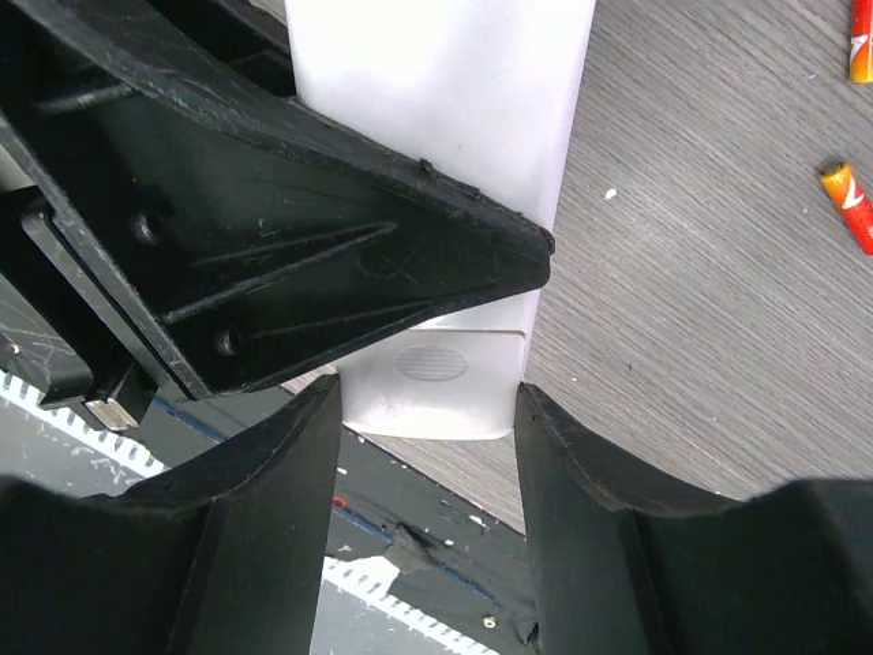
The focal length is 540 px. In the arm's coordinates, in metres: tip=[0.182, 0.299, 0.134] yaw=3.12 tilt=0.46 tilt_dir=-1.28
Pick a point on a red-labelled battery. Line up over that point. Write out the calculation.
Red-labelled battery: at (840, 183)
Going straight down, the gripper lands at: (428, 391)
Gap right in the picture ≈ 0.147 m
Gap up in the picture ≈ 0.043 m
Picture right, in the arm's axes = (cos(yaw), sin(yaw)) = (cos(3.12), sin(3.12)) = (-1.000, 0.022)
Picture up, in the arm's axes = (-sin(yaw), cos(yaw)) = (-0.022, -1.000)
Move = gap right × picture right + gap up × picture up = 0.147 × (-1.000, 0.022) + 0.043 × (-0.022, -1.000) = (-0.148, -0.040) m
Target = tip + move = (0.182, 0.299) + (-0.148, -0.040) = (0.034, 0.259) m
Distance to move = √((-0.148)² + (-0.040)²) = 0.153 m
Lined up before the move (within 0.02 m)? 0.153 ≥ 0.02, so no
